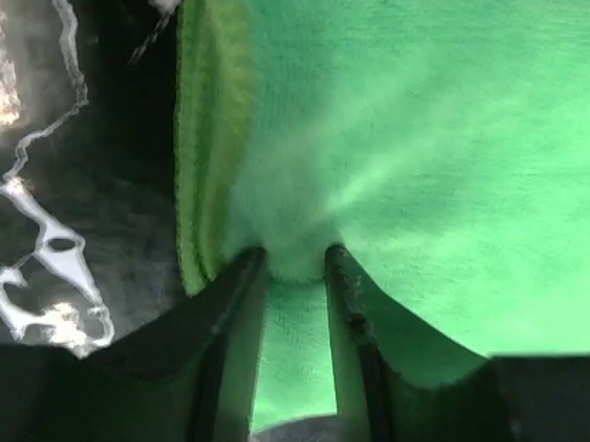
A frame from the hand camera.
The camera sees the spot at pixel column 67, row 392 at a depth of 40 millimetres.
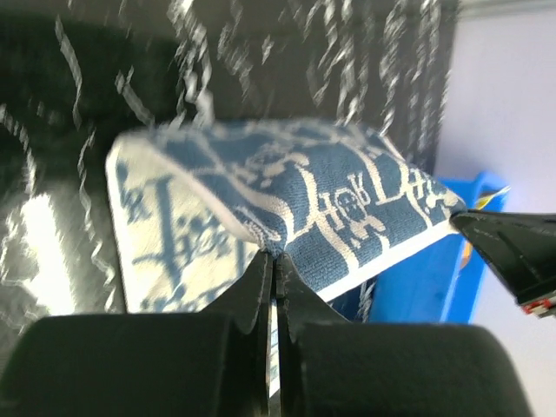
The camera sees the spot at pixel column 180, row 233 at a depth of 263 millimetres.
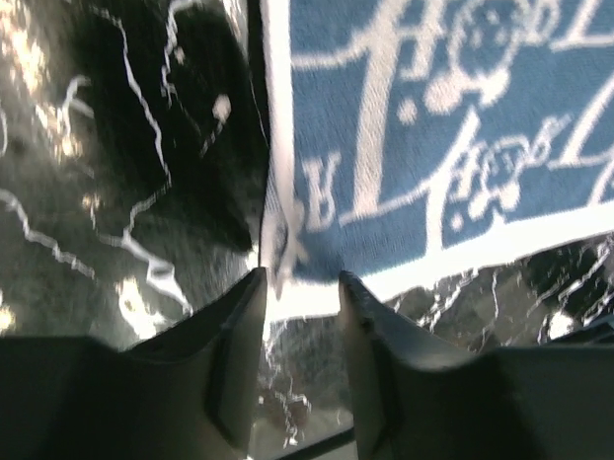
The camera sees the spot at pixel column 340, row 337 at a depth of 216 millimetres.
